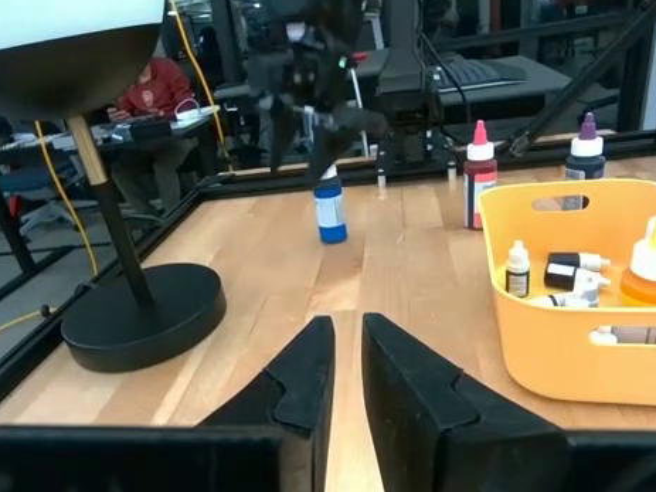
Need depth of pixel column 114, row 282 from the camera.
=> 18.5in.
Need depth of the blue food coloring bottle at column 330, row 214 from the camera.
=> 20.8in.
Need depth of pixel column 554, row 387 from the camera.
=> 11.6in.
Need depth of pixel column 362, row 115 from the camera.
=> 17.6in.
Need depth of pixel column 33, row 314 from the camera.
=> 80.7in.
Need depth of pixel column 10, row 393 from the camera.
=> 14.5in.
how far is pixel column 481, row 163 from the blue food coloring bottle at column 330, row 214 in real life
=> 6.8in.
